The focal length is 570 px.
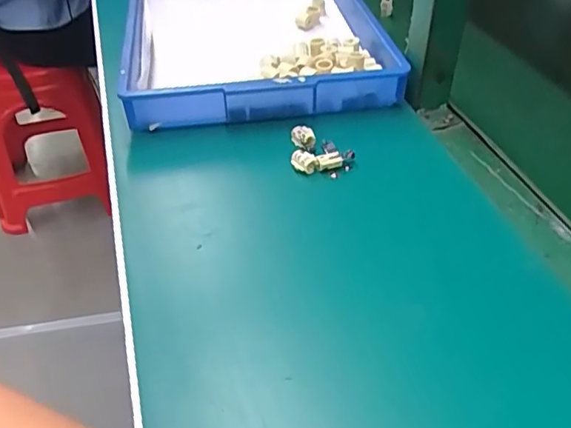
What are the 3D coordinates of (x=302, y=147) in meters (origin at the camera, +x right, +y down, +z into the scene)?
(0.016, -0.062, 0.532)

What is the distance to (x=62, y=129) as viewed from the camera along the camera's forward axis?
5.947 ft

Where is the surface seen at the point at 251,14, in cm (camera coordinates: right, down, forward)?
(-5.5, -32.3, 92.0)

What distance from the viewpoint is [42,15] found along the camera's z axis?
1360mm

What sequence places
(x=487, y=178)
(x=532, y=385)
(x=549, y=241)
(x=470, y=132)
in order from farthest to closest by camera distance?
(x=470, y=132)
(x=487, y=178)
(x=549, y=241)
(x=532, y=385)

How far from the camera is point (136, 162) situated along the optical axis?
0.570 meters

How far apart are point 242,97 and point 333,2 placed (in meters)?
0.339

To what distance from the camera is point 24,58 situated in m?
1.433

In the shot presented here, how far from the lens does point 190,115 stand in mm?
559

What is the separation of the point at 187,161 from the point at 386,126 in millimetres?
206

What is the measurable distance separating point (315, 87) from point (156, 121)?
0.159m

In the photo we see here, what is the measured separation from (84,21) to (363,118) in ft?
3.078

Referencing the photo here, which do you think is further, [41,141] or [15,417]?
[41,141]

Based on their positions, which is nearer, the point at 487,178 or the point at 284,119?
the point at 487,178

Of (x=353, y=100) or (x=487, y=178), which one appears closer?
(x=487, y=178)

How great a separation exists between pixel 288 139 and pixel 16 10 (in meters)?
1.116

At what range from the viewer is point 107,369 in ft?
2.828

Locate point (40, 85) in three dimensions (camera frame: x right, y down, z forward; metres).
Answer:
(-0.608, -0.319, 1.436)

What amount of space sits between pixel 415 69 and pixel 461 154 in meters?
0.102

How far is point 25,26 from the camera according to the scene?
1.412 meters

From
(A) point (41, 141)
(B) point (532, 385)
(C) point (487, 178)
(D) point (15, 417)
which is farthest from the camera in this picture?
(A) point (41, 141)

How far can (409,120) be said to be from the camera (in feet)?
1.932

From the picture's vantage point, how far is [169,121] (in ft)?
1.837
